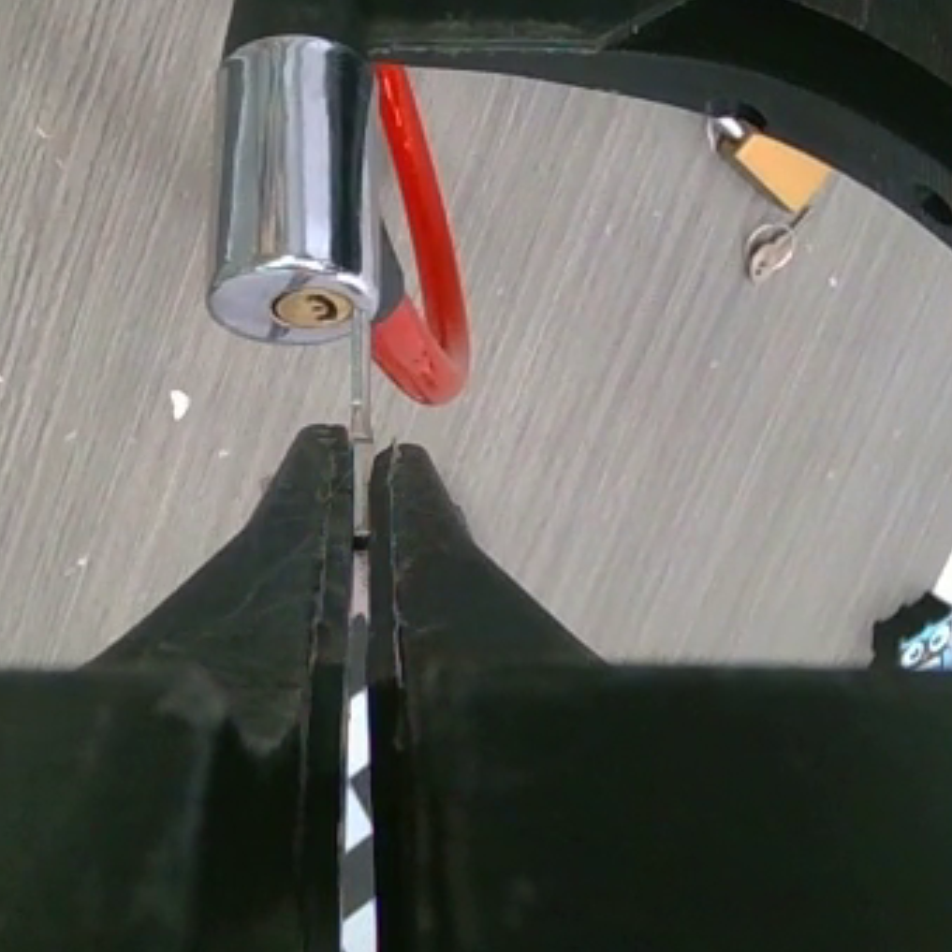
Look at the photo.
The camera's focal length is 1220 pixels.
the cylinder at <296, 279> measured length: 5 cm
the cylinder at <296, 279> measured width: 2 cm
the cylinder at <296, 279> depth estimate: 17 cm
